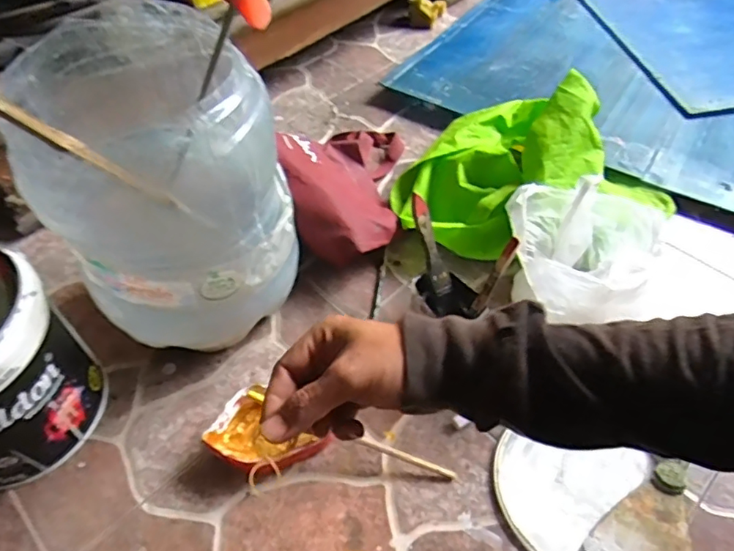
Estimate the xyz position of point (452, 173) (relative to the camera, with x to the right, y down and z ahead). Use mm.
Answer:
(120, -144, 771)

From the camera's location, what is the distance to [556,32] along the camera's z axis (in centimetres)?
117.2

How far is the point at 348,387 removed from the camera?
0.32 m

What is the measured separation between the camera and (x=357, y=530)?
1.783ft

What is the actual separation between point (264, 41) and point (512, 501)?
83.2cm

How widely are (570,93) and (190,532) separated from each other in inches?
27.61

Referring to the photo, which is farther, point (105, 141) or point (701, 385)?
point (105, 141)

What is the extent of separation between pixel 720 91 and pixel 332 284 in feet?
2.76

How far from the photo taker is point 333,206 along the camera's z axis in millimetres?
712

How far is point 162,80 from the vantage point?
0.64 m

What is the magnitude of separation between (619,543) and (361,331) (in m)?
0.38

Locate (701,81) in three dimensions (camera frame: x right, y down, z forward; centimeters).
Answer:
(64.5, -37.4, 105.7)

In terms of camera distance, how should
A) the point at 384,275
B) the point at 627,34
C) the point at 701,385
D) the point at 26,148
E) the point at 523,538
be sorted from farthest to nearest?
the point at 627,34 > the point at 384,275 > the point at 523,538 > the point at 26,148 > the point at 701,385

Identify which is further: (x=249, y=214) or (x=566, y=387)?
(x=249, y=214)

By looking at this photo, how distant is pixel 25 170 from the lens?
45.3cm

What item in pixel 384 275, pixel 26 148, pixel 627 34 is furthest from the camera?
pixel 627 34

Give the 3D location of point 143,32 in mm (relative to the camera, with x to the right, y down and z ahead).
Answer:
(-234, -254, 574)

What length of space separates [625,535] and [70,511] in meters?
0.55

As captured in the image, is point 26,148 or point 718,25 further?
point 718,25

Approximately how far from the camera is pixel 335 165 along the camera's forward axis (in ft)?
2.74

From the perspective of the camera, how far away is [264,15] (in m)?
0.36

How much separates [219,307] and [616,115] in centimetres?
78.9

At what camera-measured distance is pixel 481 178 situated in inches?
29.56
